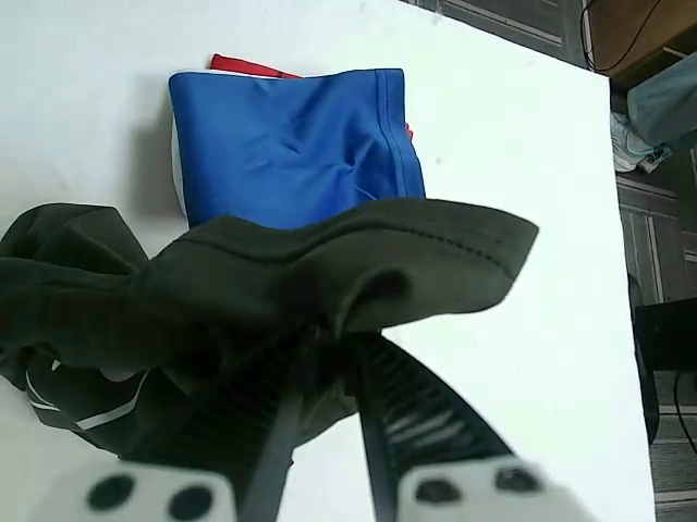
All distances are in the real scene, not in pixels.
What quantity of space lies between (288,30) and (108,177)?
0.618ft

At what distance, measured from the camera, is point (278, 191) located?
0.287 m

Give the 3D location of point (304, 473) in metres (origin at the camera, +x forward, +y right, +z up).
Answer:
(0.332, -0.038, -0.143)

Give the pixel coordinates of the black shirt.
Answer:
(328, 262)

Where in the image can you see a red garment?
(245,65)

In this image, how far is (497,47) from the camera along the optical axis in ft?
1.604

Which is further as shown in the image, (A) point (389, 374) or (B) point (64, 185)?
(B) point (64, 185)

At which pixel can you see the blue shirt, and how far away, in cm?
[289, 143], 31.7 cm

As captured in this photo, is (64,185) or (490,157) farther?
(490,157)

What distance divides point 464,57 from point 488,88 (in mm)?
38

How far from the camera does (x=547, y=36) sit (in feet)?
4.904

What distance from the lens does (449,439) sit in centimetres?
8.9

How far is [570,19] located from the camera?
1.555 m

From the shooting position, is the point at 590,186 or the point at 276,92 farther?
the point at 590,186

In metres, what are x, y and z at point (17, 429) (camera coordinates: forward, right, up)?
(0.278, -0.194, -0.095)

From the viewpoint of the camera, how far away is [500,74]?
48.3cm

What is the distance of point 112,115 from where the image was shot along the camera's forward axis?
337 mm

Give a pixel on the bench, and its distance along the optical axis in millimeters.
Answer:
(523,131), 478 millimeters

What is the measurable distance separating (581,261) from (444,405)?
0.417 meters

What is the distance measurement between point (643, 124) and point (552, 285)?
4.076 feet

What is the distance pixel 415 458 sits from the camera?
0.277 feet
